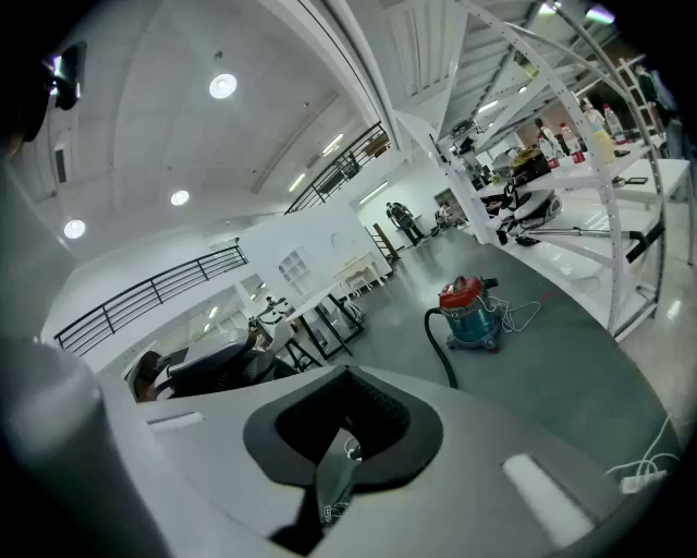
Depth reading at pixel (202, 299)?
About 376 centimeters.

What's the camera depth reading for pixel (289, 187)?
About 778 centimeters.

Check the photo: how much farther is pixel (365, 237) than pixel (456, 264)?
About 156 centimeters.

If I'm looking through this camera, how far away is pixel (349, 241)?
About 383 centimeters.

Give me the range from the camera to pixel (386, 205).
About 556 centimeters.

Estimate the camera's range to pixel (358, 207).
About 588 centimeters.

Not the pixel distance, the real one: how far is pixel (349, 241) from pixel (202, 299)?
About 441 centimeters.

